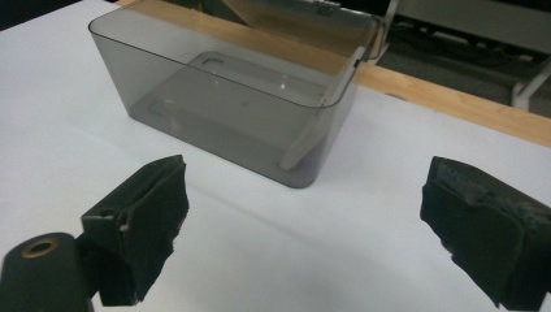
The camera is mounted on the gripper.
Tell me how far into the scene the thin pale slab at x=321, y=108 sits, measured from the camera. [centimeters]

18.7 cm

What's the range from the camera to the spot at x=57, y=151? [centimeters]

27.6 cm

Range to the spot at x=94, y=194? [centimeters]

24.7 cm

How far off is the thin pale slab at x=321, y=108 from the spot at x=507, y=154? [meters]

0.259 m

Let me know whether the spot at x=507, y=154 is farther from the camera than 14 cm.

yes

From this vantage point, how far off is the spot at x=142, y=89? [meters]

0.261 m

